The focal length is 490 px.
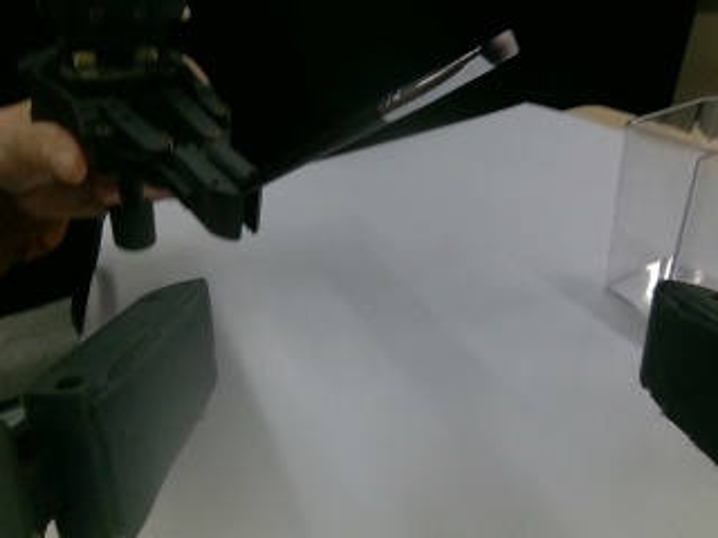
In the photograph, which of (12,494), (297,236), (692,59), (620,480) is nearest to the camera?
(12,494)

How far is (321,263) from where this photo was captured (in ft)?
1.17

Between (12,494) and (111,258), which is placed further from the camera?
(111,258)

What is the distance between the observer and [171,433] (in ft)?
0.25

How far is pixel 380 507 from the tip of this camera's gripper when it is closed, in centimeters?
12.3

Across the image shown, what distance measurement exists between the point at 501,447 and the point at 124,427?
18.1cm

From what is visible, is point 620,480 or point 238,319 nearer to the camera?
point 620,480

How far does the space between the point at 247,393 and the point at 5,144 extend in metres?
0.17

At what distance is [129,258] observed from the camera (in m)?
0.41

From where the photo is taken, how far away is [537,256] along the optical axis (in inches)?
12.63

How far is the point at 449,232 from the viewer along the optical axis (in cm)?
36.5

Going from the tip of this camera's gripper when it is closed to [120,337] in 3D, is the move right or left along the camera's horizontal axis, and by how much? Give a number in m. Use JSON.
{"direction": "left", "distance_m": 0.049}

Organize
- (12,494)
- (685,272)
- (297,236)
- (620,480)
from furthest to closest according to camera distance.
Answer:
(297,236), (685,272), (620,480), (12,494)

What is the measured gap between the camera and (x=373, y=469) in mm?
211

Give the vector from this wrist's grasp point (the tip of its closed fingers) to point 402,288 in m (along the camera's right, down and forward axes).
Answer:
(0.014, 0.006, 0.204)

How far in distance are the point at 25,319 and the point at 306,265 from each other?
5.246ft

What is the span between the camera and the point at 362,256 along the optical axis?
0.36 metres

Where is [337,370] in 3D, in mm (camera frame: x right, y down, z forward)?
(-11, 55, 264)

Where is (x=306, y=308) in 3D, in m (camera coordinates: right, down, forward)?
(-0.033, 0.025, 0.315)

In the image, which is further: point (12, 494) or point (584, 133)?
point (584, 133)

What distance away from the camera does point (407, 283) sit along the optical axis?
1.048 ft

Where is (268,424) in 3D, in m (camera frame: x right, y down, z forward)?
(-0.044, 0.076, 0.241)

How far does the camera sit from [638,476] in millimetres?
187

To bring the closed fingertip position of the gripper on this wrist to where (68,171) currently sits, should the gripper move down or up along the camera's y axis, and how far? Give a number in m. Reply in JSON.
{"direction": "up", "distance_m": 0.047}

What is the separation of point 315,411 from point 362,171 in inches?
11.81

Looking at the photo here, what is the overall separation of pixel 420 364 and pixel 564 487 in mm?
92

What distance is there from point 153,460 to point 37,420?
18 mm
